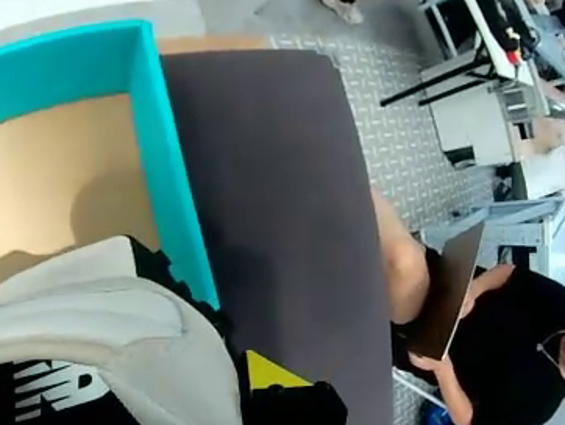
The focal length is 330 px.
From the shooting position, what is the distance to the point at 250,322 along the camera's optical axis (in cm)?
38.9

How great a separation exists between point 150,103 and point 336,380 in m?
0.45

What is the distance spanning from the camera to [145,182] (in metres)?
0.33

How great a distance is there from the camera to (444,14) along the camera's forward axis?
2.04 meters

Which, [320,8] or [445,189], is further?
[445,189]

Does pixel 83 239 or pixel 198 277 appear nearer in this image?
pixel 198 277

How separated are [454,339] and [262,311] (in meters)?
0.84

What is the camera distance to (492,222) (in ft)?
4.42

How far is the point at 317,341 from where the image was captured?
437 mm

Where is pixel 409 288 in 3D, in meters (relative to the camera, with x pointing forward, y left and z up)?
(0.691, -0.292, -0.164)

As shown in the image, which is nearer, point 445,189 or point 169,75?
point 169,75

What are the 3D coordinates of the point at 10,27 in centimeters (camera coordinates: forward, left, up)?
(79.3, 100.3, 76.3)

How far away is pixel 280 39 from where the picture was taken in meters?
1.38

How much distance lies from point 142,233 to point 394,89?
176.7 centimetres

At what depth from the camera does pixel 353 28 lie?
162.5cm

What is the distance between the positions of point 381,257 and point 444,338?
0.830 feet

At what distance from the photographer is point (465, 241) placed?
0.67 metres
